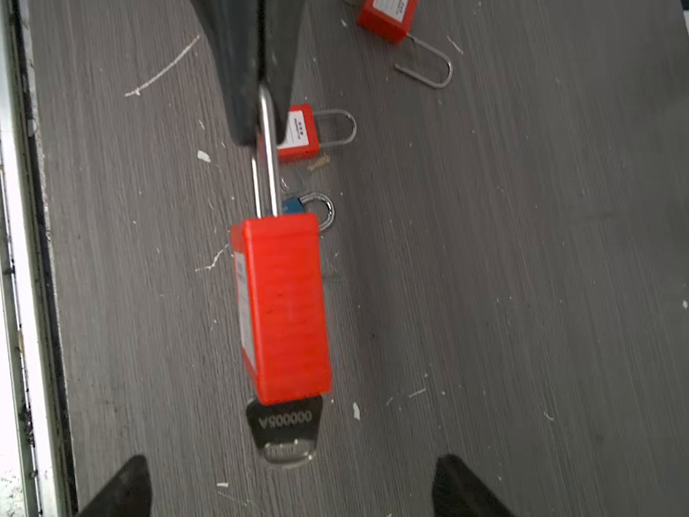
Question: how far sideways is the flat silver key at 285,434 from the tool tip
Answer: About 0.2 cm to the left, I think.

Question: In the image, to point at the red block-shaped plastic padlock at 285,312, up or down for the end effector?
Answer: Go up to aim at the red block-shaped plastic padlock at 285,312.

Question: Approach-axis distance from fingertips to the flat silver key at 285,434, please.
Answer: The flat silver key at 285,434 is 1.5 cm ahead.

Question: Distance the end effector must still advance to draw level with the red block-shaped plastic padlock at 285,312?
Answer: The red block-shaped plastic padlock at 285,312 is 2.3 cm ahead.

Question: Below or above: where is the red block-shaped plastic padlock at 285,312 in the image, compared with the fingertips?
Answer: The red block-shaped plastic padlock at 285,312 appears above the fingertips in the image.

